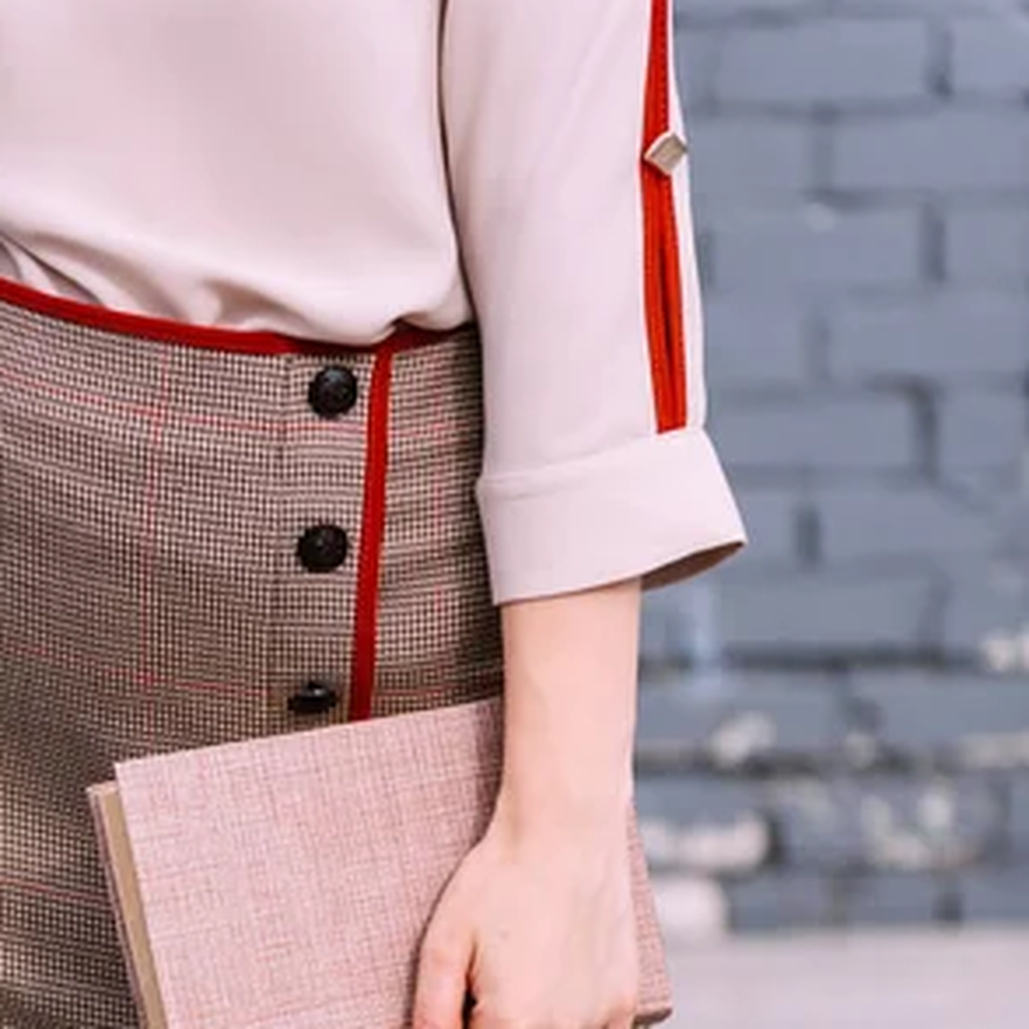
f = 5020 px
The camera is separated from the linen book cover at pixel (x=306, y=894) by 1.98 meters.
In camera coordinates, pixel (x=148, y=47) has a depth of 1.92 meters.
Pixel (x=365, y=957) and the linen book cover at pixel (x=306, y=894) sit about 0.03 meters from each other.
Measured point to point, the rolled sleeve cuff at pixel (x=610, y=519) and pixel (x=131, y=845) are 0.22 meters apart.
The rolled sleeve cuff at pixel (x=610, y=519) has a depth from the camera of 1.94 meters.
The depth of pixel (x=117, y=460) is 1.96 meters.
